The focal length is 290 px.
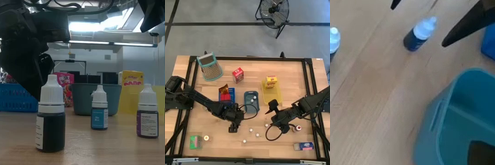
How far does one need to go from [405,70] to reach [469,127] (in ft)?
0.30

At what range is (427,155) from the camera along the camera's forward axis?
23.7 centimetres

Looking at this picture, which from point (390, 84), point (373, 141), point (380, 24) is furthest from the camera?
point (380, 24)

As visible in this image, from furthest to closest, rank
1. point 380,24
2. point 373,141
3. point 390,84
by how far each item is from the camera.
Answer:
point 380,24 > point 390,84 > point 373,141

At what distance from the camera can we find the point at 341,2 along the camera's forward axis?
0.974 feet

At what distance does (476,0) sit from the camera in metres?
0.39

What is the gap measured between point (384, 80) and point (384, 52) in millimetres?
32

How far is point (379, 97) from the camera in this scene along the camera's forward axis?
0.28m

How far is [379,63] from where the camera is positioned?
292 mm

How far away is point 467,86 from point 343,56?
4.80 inches

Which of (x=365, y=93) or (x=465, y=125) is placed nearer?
(x=365, y=93)

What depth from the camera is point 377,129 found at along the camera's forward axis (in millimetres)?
265

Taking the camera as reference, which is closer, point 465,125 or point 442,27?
point 465,125

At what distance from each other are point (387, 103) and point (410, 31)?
91mm

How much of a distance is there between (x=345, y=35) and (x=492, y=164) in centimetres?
22.4

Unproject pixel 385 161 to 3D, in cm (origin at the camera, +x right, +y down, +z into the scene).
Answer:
(-2.5, 7.3, 25.8)

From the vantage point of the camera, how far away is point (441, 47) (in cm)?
33.7

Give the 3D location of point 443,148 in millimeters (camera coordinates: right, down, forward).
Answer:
(30, 66, 290)

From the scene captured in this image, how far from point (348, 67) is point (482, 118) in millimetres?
152

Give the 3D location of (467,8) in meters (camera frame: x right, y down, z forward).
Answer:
(0.065, -0.091, 0.380)

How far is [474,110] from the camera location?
1.020 feet

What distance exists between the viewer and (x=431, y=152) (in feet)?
0.75

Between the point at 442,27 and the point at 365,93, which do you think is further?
the point at 442,27
